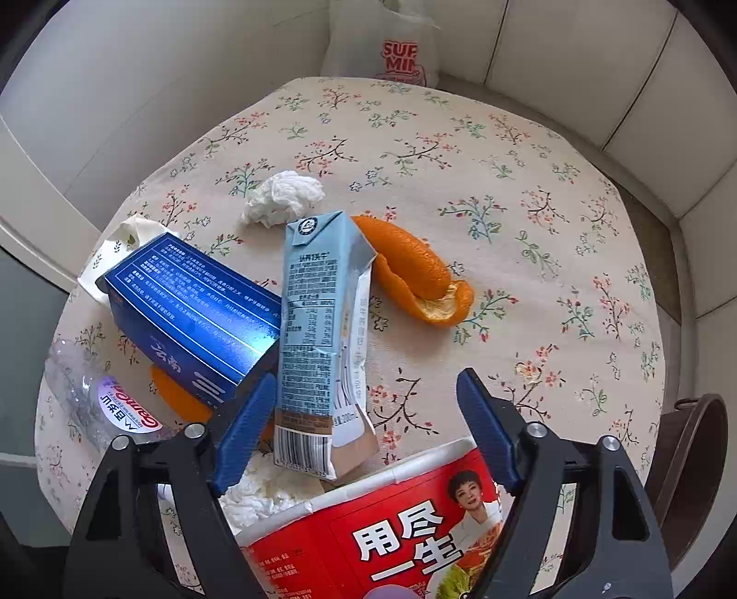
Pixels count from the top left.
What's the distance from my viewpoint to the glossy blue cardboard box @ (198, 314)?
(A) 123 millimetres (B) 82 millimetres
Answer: A
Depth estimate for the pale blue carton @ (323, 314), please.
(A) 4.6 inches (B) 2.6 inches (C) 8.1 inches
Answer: A
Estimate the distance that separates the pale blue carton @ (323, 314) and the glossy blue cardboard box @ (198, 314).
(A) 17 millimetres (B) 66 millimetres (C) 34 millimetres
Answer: B
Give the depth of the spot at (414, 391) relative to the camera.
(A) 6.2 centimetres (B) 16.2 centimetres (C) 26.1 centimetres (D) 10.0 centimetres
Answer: B
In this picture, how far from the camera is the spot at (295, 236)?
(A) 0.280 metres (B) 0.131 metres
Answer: B
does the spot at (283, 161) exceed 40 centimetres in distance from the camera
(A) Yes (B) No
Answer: B
